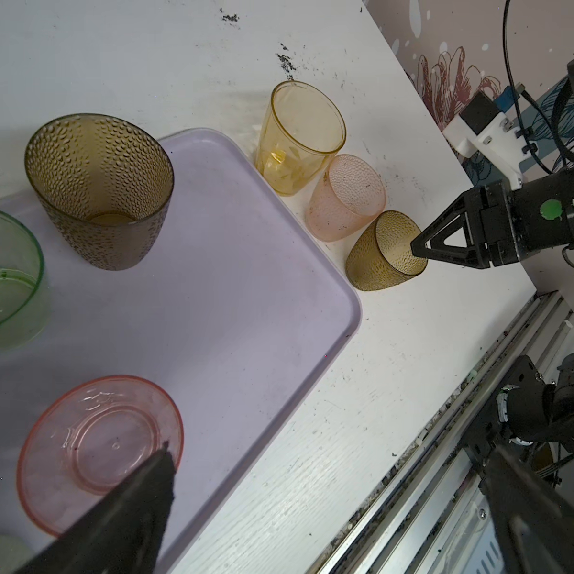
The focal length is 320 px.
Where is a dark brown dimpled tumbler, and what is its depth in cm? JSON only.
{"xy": [99, 172], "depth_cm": 24.9}
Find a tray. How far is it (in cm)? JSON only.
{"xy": [230, 317], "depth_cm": 30.6}
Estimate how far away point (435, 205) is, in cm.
53.2
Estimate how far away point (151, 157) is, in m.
0.235
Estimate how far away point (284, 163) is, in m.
0.332
